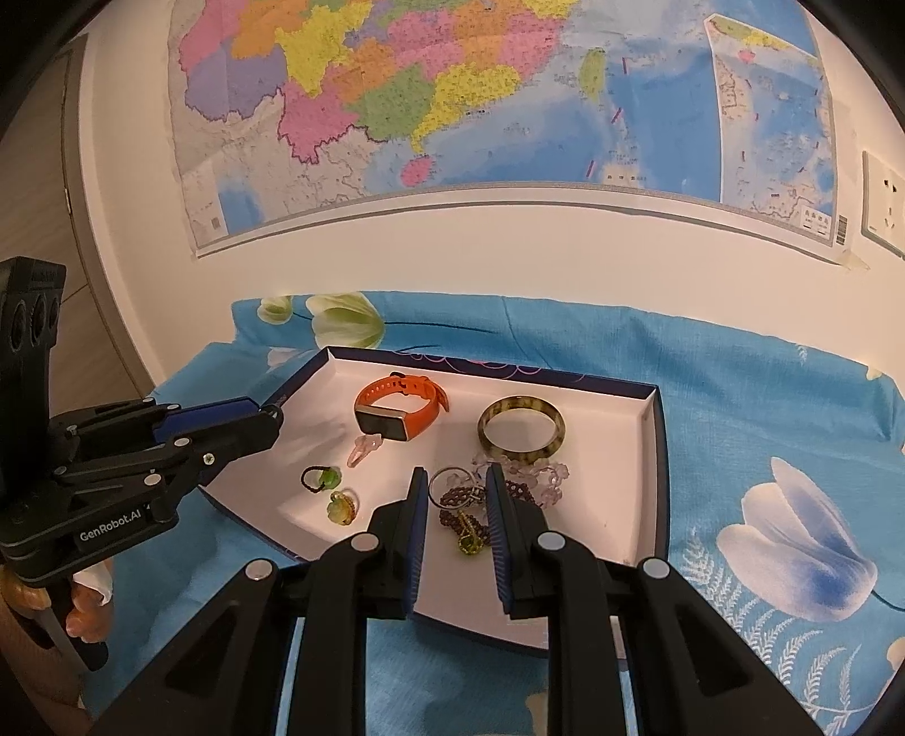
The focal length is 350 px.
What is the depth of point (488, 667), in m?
0.126
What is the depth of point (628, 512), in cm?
18.1
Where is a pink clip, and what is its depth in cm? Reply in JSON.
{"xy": [362, 450], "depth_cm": 24.5}
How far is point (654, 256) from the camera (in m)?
0.250
